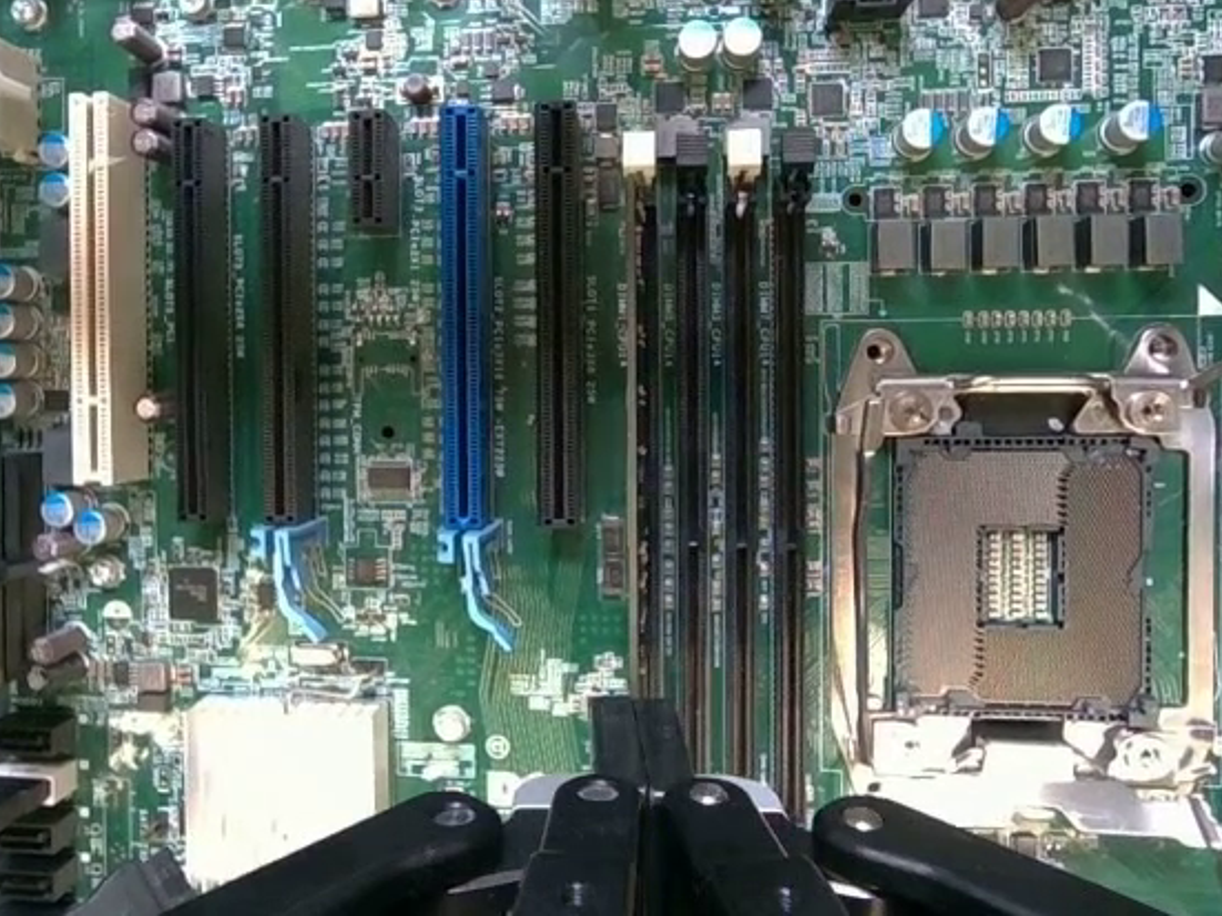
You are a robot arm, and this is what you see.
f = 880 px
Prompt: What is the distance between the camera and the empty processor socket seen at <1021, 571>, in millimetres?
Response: 181 millimetres

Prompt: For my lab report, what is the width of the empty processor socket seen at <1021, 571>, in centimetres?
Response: 4.9 centimetres

